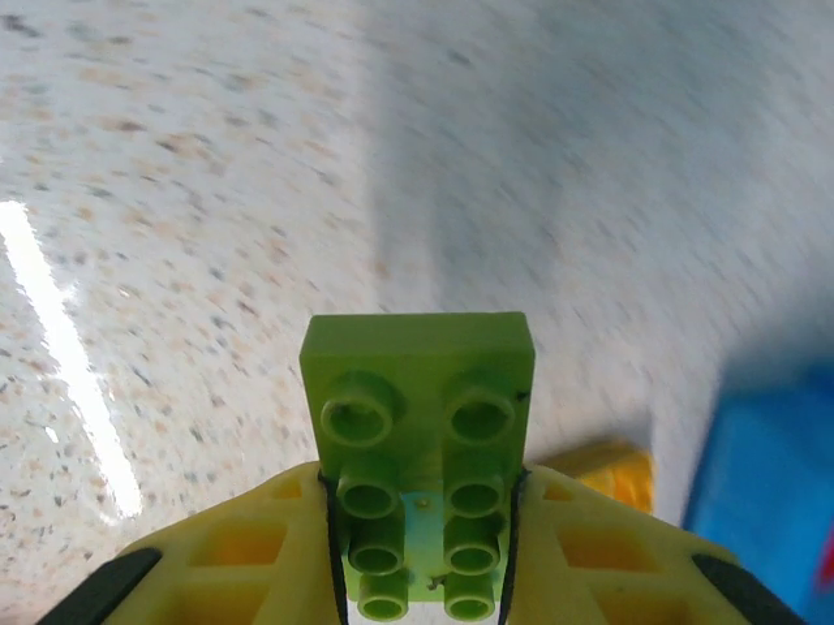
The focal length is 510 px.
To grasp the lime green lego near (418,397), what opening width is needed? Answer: roughly 3.1 cm
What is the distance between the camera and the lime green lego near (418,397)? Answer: It's about 7.2 cm away.
